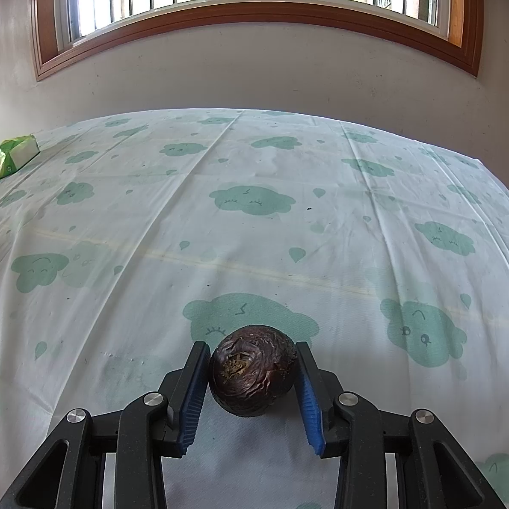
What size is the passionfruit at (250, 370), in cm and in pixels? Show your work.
True size ≈ 4.0 cm
Endpoints: (216, 401), (288, 336)
Size in the image = √((288 − 216)² + (401 − 336)²) = 97 px
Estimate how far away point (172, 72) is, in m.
0.574
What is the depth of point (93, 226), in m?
0.200
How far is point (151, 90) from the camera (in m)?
0.627
